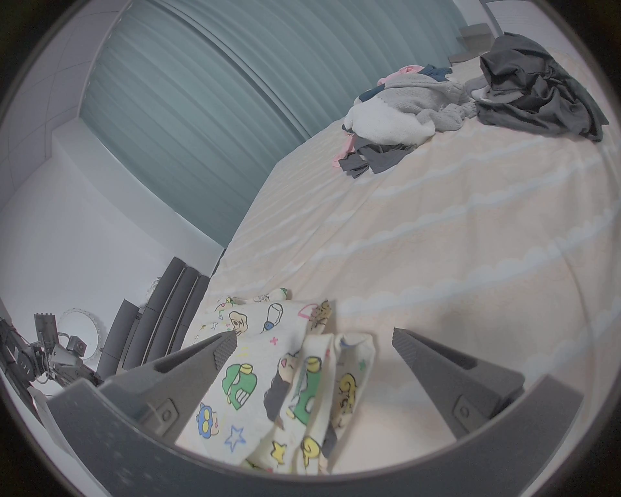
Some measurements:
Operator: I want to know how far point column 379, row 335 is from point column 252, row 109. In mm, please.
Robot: ~1494 millimeters.
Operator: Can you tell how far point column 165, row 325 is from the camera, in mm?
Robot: ~1157 millimeters.
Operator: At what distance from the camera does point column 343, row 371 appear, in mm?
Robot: ~109 millimeters.
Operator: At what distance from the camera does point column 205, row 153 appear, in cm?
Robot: ~122.8 centimeters.
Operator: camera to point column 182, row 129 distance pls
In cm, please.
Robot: ~102.9 centimeters.
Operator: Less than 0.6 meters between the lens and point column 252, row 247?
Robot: Yes.
